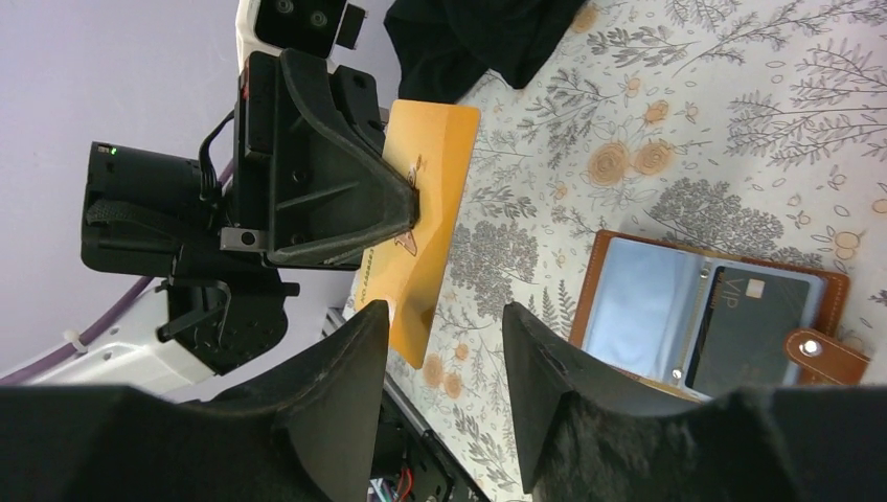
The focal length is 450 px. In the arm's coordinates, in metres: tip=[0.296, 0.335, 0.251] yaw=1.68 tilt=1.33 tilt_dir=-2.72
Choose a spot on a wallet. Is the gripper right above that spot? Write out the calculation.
Wallet: at (706, 321)
Where the gripper would land: (445, 311)
Gap right in the picture ≈ -0.012 m, after correcting for the viewing angle (in raw pixels, the point is right of the landing spot)
Gap up in the picture ≈ 0.020 m, after correcting for the viewing angle (in raw pixels, the point is below the landing spot)
Picture right, in the arm's axes = (cos(yaw), sin(yaw)) = (cos(1.68), sin(1.68)) = (-0.109, 0.994)
Picture up, in the arm's axes = (-sin(yaw), cos(yaw)) = (-0.994, -0.109)
Move = gap right × picture right + gap up × picture up = -0.012 × (-0.109, 0.994) + 0.020 × (-0.994, -0.109) = (-0.019, -0.014) m
New position = tip + move = (0.296, 0.335) + (-0.019, -0.014) = (0.277, 0.321) m
Distance to move = √((-0.019)² + (-0.014)²) = 0.024 m
Lined up (within 0.02 m)? 0.024 ≥ 0.02, so no
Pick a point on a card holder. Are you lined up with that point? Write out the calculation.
Card holder: at (647, 284)
Where the gripper would land: (445, 311)
Gap right in the picture ≈ -0.044 m, after correcting for the viewing angle (in raw pixels, the point is right of the landing spot)
Gap up in the picture ≈ 0.050 m
Picture right, in the arm's axes = (cos(yaw), sin(yaw)) = (cos(1.68), sin(1.68)) = (-0.109, 0.994)
Picture up, in the arm's axes = (-sin(yaw), cos(yaw)) = (-0.994, -0.109)
Move = gap right × picture right + gap up × picture up = -0.044 × (-0.109, 0.994) + 0.050 × (-0.994, -0.109) = (-0.045, -0.049) m
New position = tip + move = (0.296, 0.335) + (-0.045, -0.049) = (0.251, 0.286) m
Distance to move = √((-0.045)² + (-0.049)²) = 0.067 m
Lined up (within 0.02 m)? 0.067 ≥ 0.02, so no
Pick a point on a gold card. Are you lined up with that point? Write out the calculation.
Gold card: at (432, 130)
Where the gripper would land: (445, 311)
Gap right in the picture ≈ 0.014 m, after correcting for the viewing angle (in raw pixels, the point is left of the landing spot)
Gap up in the picture ≈ 0.055 m
Picture right, in the arm's axes = (cos(yaw), sin(yaw)) = (cos(1.68), sin(1.68)) = (-0.109, 0.994)
Picture up, in the arm's axes = (-sin(yaw), cos(yaw)) = (-0.994, -0.109)
Move = gap right × picture right + gap up × picture up = 0.014 × (-0.109, 0.994) + 0.055 × (-0.994, -0.109) = (-0.056, 0.008) m
New position = tip + move = (0.296, 0.335) + (-0.056, 0.008) = (0.240, 0.343) m
Distance to move = √((-0.056)² + 0.008²) = 0.057 m
Lined up (within 0.02 m)? 0.057 ≥ 0.02, so no
